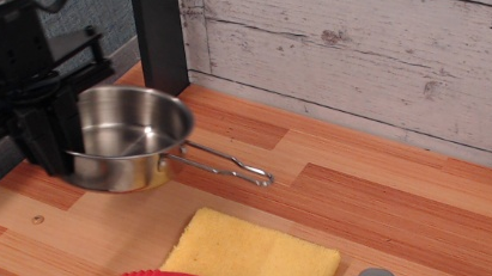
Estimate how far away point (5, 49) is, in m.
0.37
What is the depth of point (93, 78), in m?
0.42
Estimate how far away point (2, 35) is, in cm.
36.1
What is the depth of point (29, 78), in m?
0.38
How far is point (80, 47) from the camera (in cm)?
40.1
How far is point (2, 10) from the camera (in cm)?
34.8
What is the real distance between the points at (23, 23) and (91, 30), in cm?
5.1
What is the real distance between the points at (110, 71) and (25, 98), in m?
0.05
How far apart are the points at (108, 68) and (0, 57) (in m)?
0.07
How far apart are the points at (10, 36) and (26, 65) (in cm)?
1.8
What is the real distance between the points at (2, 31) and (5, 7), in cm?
1.6
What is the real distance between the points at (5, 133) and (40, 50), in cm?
4.9
